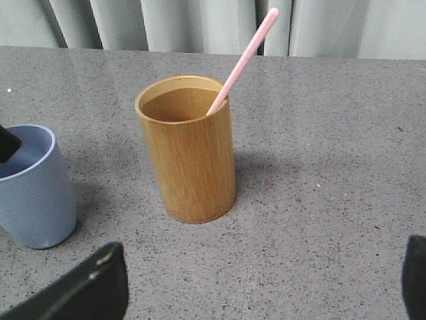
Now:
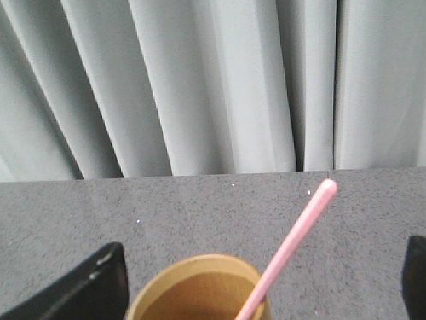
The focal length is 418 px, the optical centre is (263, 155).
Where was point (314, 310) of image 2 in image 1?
[261, 142]
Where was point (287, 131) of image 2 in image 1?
[252, 18]
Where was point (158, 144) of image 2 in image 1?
[137, 22]
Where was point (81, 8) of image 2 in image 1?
out of view
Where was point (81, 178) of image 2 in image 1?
[66, 47]
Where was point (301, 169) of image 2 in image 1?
[261, 53]
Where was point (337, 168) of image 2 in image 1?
[291, 55]
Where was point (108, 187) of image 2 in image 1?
[92, 55]
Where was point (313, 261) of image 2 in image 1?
[263, 115]
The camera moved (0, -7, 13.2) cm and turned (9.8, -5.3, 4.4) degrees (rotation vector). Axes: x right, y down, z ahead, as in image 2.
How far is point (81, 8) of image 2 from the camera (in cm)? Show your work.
In image 1: out of view, so can't triangulate
Depth ≈ 52.3 cm
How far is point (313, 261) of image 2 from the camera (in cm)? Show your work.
In image 1: (263, 115)
Lens distortion: small
With the camera's turn undone = (263, 115) rotated by (-9.8, 5.3, -4.4) degrees = (301, 185)
Disparity in y = 185 - 261 = -76 px
Pixels from centre = 185 - 155 = 30 px
Depth = (focal length × move down - pixels from centre × move ahead) / disparity = (418 × (-7) - 30 × 13.2) / (-76) = (-2926 - 396) / (-76) = -3322 / (-76) = 43.7 cm
